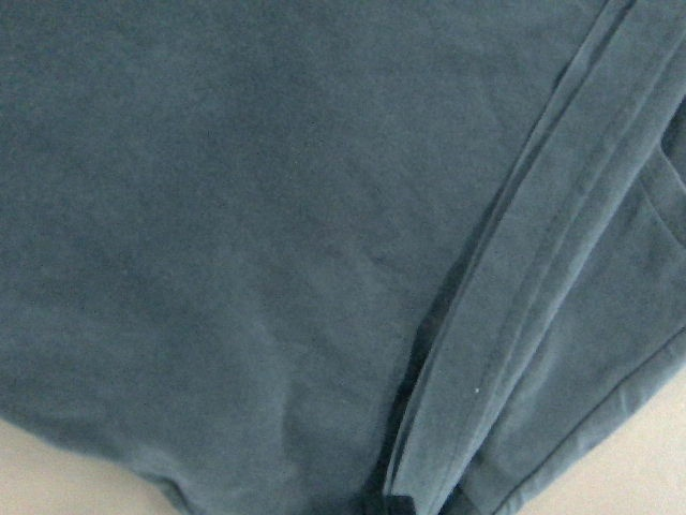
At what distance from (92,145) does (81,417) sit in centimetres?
7.8

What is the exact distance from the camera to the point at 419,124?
0.17 meters

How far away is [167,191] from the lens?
0.15 meters

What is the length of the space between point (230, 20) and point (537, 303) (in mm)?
135

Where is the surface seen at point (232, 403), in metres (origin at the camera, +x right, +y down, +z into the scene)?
(-0.035, 0.046, 0.153)

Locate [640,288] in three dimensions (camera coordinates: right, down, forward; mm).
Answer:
(112, 12, 187)

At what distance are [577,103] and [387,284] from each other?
9.4cm

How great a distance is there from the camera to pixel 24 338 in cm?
13.5

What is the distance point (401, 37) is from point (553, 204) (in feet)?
0.26

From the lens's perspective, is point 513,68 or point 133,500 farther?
point 513,68

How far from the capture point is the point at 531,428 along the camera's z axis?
6.88 inches

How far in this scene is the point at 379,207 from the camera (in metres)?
0.17

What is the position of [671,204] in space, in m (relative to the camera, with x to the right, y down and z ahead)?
(0.125, -0.020, 0.189)

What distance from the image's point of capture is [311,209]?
16.1 cm

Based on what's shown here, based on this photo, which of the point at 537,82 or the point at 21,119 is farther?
the point at 537,82

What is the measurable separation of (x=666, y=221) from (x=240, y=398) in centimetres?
16.9

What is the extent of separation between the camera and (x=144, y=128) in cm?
14.6

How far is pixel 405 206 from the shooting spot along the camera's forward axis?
168 mm

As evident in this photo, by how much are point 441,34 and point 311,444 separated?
0.14 m

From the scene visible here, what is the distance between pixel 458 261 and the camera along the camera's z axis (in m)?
0.17

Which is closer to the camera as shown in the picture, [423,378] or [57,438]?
[57,438]
